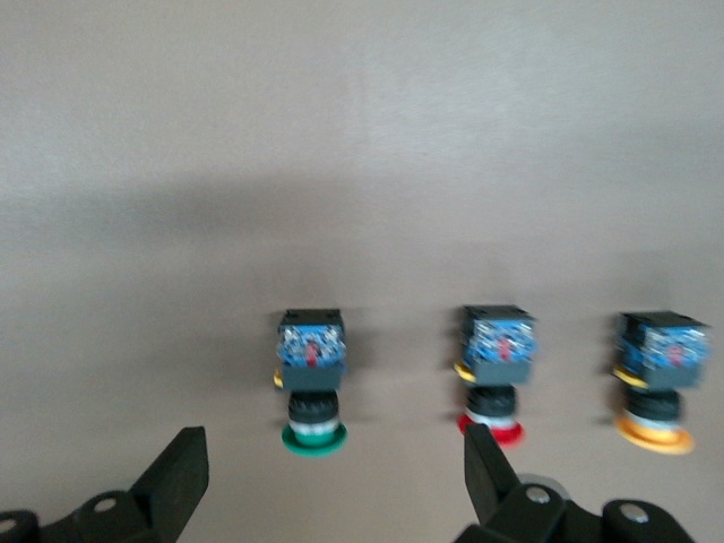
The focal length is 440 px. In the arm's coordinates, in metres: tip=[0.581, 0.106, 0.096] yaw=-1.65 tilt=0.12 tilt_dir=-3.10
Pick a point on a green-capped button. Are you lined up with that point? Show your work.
Green-capped button: pixel (313, 434)
Going straight down, the gripper lands at: (340, 354)
Offset right in the picture ≈ -0.016 m
Offset up in the picture ≈ -0.049 m
Picture right, in the arm's axes = (cos(yaw), sin(yaw)) = (cos(-1.65), sin(-1.65)) = (-0.079, -0.997)
Picture up, in the arm's axes = (-sin(yaw), cos(yaw)) = (0.997, -0.079)
Move = offset right × picture right + offset up × picture up = -0.016 × (-0.079, -0.997) + (-0.049) × (0.997, -0.079) = (-0.048, 0.020) m
Target = tip + move = (0.581, 0.106) + (-0.048, 0.020) = (0.533, 0.126) m
Distance to move = √((-0.048)² + 0.020²) = 0.052 m
Lined up (within 0.02 m)? 0.052 ≥ 0.02, so no
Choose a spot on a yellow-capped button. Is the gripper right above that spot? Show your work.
Yellow-capped button: pixel (654, 434)
Going straight down, the gripper lands at: (340, 354)
Offset right in the picture ≈ 0.184 m
Offset up in the picture ≈ -0.060 m
Picture right, in the arm's axes = (cos(yaw), sin(yaw)) = (cos(-1.65), sin(-1.65)) = (-0.079, -0.997)
Picture up, in the arm's axes = (-sin(yaw), cos(yaw)) = (0.997, -0.079)
Move = offset right × picture right + offset up × picture up = 0.184 × (-0.079, -0.997) + (-0.060) × (0.997, -0.079) = (-0.074, -0.179) m
Target = tip + move = (0.581, 0.106) + (-0.074, -0.179) = (0.507, -0.073) m
Distance to move = √((-0.074)² + (-0.179)²) = 0.194 m
Lined up (within 0.02 m)? 0.194 ≥ 0.02, so no
